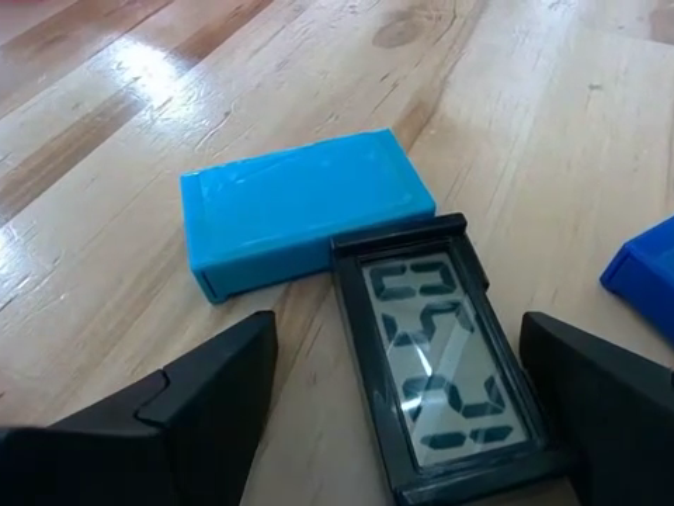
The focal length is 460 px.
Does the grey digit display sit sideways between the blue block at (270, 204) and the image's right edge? Yes
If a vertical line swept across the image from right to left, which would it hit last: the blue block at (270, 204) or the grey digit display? The blue block
